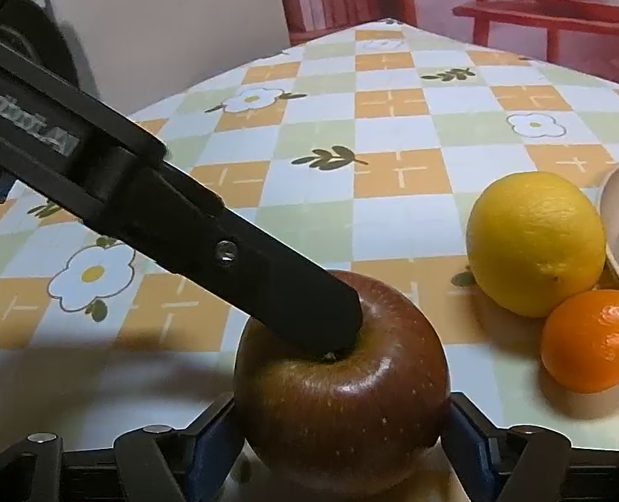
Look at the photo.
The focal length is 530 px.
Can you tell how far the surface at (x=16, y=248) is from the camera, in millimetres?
326mm
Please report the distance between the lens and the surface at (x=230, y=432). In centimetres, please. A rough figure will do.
12cm
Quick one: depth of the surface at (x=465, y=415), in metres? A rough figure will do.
0.12m
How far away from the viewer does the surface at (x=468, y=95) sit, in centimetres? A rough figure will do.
39cm
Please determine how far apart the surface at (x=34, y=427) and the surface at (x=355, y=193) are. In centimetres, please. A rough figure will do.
21cm
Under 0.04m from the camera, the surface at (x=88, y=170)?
no
